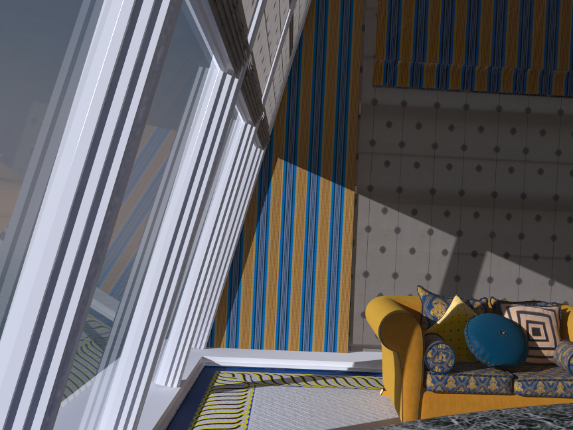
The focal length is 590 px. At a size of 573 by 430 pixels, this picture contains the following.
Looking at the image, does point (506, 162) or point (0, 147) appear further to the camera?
point (0, 147)

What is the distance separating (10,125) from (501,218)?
1951cm

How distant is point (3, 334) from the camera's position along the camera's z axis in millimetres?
3766

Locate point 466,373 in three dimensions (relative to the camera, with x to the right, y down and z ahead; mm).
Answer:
(1253, 1100, 4020)

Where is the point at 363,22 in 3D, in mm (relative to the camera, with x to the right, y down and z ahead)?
(815, -2027, 6271)

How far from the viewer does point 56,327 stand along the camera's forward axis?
1595mm

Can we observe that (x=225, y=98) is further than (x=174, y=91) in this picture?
No

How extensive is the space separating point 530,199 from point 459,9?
210 centimetres

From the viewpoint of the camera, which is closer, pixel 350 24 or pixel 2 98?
pixel 350 24

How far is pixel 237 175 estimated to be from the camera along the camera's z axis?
462cm

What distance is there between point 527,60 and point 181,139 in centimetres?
1761

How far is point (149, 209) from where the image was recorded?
72.1 feet

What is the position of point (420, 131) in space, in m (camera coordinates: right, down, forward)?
(1.41, -0.87, 6.16)

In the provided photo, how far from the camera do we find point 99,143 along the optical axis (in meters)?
1.59

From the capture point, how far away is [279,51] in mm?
4664

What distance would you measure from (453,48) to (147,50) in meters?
5.04

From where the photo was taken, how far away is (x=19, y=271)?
68.7ft

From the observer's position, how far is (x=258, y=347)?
6.10 metres

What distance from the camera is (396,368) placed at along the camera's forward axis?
4097 mm

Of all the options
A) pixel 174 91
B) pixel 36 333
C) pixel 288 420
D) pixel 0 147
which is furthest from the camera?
pixel 174 91

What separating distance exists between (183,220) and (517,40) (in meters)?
4.51

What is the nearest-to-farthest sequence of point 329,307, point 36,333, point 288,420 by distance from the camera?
point 36,333 < point 288,420 < point 329,307

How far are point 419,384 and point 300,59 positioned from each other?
11.8 ft
